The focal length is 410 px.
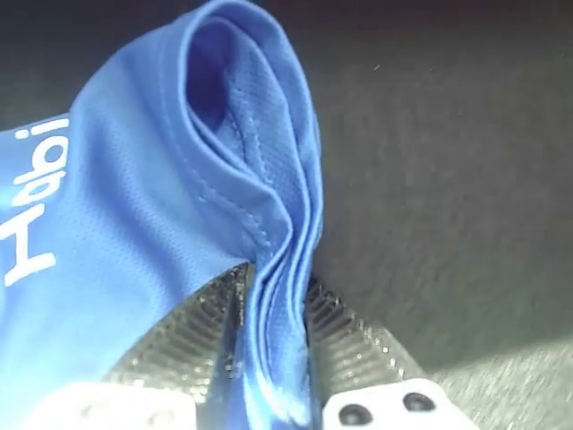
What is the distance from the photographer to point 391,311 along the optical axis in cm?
17.9

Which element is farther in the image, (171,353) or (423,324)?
(423,324)

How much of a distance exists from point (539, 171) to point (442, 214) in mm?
58

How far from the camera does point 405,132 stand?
0.638 ft

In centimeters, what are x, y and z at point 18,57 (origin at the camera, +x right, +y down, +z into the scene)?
(-11.2, -6.4, 17.3)

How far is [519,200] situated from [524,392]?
0.289 ft

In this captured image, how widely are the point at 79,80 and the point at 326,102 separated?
10.9 cm

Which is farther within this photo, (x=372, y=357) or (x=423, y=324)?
(x=423, y=324)

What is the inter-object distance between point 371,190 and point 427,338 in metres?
0.070

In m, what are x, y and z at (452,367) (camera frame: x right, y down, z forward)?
(0.074, 0.069, 0.178)

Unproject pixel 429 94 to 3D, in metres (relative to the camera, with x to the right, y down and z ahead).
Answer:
(0.072, -0.056, 0.200)

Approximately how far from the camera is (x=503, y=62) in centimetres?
21.0

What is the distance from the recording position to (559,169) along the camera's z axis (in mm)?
204

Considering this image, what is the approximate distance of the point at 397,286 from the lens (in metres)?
0.181

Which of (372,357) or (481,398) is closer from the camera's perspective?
(372,357)

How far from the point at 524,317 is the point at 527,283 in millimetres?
16

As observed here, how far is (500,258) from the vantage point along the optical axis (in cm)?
19.1

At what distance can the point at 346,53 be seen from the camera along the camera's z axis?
197 mm

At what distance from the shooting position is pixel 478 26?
0.211m

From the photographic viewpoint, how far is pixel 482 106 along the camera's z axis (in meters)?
0.203
